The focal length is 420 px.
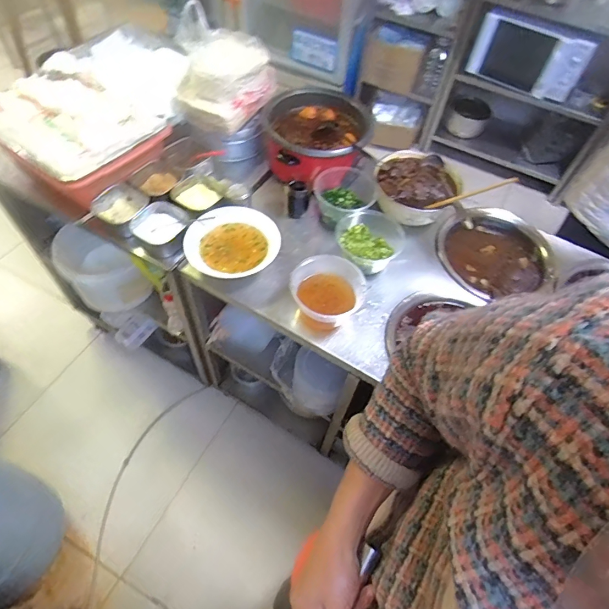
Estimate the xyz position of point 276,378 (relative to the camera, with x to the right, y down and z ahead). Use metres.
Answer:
(-0.067, 0.179, 1.009)

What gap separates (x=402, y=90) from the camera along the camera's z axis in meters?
2.13

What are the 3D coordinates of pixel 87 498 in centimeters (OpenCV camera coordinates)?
(-66.0, 59.0, 127.2)

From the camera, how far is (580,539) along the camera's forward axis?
6.37 inches

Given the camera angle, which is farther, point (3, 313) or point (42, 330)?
point (3, 313)

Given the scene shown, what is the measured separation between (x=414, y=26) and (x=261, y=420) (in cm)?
187.1

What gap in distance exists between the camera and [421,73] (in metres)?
2.00

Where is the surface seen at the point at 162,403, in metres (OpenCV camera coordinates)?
(-0.522, 0.366, 1.539)

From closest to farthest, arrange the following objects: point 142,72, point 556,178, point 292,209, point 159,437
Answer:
point 292,209 < point 142,72 < point 159,437 < point 556,178

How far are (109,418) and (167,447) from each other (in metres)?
0.25

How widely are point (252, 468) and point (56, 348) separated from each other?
872 millimetres

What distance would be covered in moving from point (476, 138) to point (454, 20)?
1.770ft

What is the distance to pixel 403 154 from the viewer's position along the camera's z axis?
982 mm

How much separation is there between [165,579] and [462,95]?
2.35 meters

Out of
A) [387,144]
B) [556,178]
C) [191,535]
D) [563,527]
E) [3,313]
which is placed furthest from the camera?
[387,144]

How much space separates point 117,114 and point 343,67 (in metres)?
1.53

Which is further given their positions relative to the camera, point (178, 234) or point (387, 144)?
point (387, 144)

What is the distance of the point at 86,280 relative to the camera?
1036 millimetres

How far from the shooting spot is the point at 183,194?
0.99 meters

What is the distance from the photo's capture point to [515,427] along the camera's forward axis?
18.4 cm

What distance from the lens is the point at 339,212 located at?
0.91m

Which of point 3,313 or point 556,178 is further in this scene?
point 556,178

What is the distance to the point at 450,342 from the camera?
0.28m
